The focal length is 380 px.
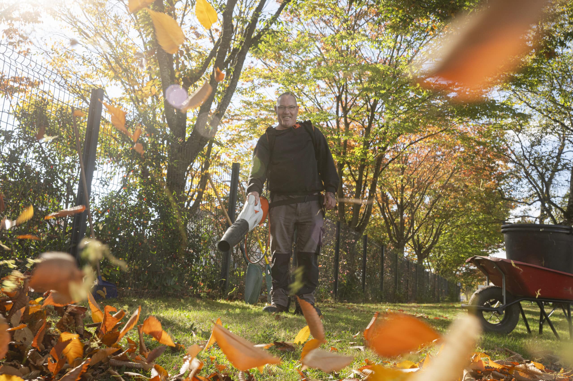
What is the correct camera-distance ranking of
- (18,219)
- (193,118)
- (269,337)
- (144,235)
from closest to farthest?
1. (269,337)
2. (18,219)
3. (144,235)
4. (193,118)

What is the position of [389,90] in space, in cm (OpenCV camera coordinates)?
(281, -273, 1049)

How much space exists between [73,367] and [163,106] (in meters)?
6.07

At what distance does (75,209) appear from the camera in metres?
4.07

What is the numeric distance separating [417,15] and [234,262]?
6720 millimetres

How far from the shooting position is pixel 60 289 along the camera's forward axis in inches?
61.4

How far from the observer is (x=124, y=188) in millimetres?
4797

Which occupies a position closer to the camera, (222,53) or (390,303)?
(222,53)

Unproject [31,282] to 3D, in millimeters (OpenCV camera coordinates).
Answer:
(-1020, 369, 1538)

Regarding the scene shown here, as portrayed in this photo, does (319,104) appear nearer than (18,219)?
No

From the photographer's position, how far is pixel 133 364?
4.69ft

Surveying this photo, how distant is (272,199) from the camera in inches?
154

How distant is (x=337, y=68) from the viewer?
10.3 meters

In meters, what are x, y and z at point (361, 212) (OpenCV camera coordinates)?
(3.31, 0.96, 16.88)

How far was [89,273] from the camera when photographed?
3.92 m

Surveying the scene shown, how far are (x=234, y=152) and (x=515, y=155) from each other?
12353 millimetres

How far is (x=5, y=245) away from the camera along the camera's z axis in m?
3.39

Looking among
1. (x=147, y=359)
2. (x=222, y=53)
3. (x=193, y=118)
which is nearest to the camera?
(x=147, y=359)

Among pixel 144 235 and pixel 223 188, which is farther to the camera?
pixel 223 188

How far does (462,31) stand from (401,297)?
9.53m

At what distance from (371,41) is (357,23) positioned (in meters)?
1.96

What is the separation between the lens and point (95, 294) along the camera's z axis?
13.1 ft

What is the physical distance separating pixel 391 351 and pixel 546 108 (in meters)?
16.3
